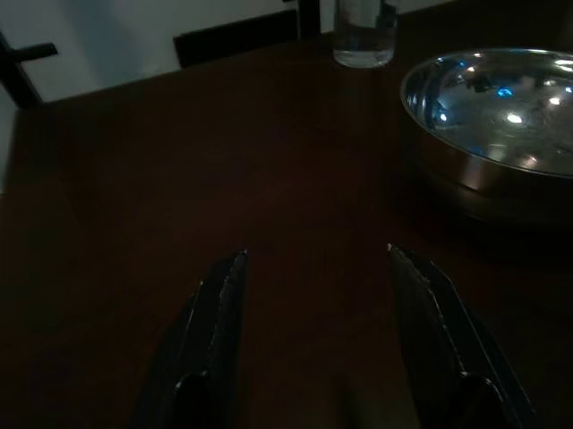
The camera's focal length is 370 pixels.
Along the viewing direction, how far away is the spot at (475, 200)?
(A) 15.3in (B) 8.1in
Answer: B
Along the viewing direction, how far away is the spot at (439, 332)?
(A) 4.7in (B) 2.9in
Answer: B
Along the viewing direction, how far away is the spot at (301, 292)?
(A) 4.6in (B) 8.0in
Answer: B
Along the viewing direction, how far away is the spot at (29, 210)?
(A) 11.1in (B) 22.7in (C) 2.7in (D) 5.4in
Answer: A
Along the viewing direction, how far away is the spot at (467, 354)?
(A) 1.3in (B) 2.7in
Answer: B
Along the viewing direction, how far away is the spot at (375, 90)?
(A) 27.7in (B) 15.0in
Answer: B
